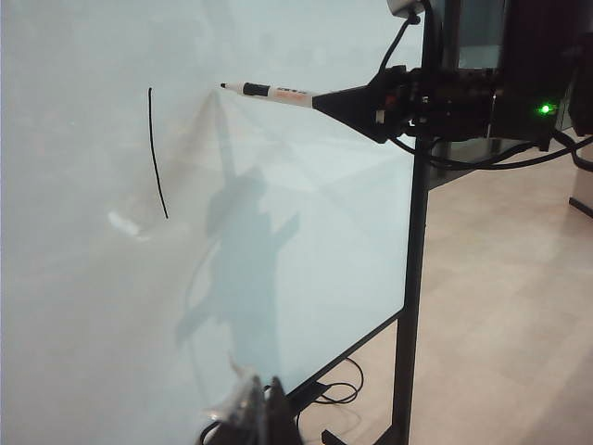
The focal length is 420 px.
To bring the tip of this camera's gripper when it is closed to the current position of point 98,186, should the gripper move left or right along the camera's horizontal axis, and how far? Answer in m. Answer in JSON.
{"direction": "left", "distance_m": 0.181}

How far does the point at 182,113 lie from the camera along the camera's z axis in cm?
43.3

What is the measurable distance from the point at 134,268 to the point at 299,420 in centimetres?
122.0

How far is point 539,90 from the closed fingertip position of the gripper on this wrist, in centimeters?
31.7

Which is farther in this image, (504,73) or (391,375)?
(391,375)

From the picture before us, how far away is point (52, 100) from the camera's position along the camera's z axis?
0.347 m

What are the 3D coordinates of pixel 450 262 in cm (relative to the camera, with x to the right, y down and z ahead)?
(85.7, 23.1, 247.0)

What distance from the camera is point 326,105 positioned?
383mm

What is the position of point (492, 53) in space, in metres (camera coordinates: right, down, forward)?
(1.680, -1.522, 3.781)

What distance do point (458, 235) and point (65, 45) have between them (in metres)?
2.762

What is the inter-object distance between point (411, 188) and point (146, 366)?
553 mm

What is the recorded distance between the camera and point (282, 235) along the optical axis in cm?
57.9

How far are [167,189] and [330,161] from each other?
25.7 cm

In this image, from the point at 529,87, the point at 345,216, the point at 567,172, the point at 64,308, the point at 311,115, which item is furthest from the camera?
the point at 567,172

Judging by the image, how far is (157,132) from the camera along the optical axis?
41.8cm

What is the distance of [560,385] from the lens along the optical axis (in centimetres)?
155.0

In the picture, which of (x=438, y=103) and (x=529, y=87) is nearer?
(x=529, y=87)

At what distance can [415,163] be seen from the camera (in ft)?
2.573

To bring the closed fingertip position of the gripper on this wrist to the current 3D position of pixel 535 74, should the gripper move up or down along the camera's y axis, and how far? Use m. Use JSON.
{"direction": "up", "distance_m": 0.148}

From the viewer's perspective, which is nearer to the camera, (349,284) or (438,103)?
(438,103)

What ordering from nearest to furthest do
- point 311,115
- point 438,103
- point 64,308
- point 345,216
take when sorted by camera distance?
point 438,103
point 64,308
point 311,115
point 345,216

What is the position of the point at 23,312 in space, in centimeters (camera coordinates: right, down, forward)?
(-24.6, 7.8, 36.9)

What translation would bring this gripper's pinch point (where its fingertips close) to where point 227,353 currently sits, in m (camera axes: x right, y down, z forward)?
(-0.093, 0.134, 0.462)

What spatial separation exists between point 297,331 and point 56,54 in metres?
0.476

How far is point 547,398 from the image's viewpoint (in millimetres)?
1501

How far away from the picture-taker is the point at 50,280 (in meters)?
0.379

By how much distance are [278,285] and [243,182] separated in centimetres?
16.8
